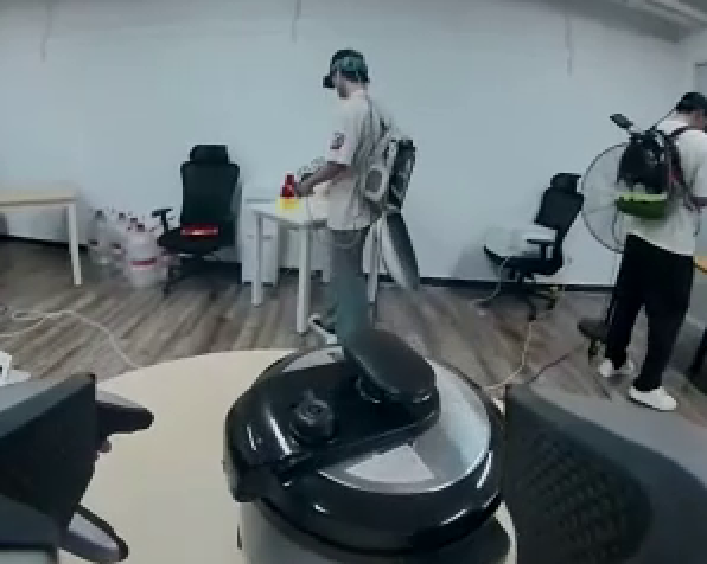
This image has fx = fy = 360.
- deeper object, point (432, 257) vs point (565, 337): point (432, 257)
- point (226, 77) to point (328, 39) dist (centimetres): 97
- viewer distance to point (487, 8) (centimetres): 258
